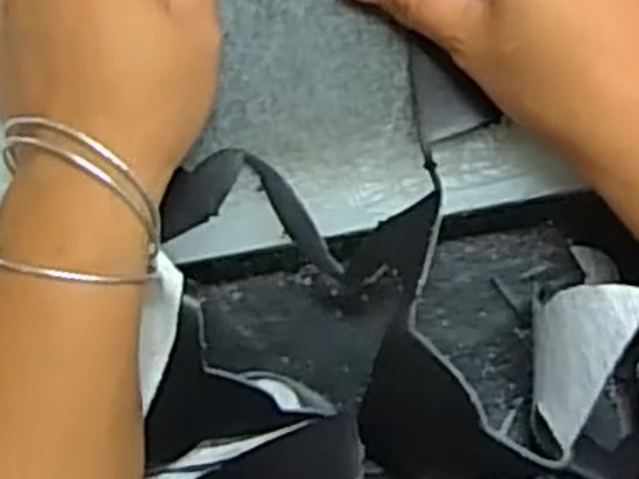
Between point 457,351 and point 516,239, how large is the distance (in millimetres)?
54

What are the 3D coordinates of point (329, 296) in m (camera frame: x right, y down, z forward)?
(0.004, 0.024, 0.420)

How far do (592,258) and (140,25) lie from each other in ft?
0.675

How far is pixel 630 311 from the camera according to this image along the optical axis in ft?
1.116

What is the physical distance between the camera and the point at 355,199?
0.385 m

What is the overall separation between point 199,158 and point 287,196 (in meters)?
0.038

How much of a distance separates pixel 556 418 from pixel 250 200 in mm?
144

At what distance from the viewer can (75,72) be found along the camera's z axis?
0.338 meters

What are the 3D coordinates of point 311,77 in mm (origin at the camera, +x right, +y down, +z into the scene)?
(-3, -63, 390)

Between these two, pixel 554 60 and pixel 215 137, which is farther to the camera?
pixel 215 137

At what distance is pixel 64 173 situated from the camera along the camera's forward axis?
0.338 metres

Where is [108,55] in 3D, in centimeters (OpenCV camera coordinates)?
(-7.1, -6.1, 33.7)

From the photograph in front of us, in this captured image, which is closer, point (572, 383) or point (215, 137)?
point (572, 383)

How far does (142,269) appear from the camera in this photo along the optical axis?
350mm

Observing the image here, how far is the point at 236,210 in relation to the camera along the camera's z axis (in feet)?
1.270

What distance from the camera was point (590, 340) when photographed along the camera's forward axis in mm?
350

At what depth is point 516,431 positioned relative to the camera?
1.331ft

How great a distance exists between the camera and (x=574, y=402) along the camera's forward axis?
35.0 centimetres

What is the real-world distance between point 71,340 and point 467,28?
0.574 ft

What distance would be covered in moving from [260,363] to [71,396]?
0.349 feet
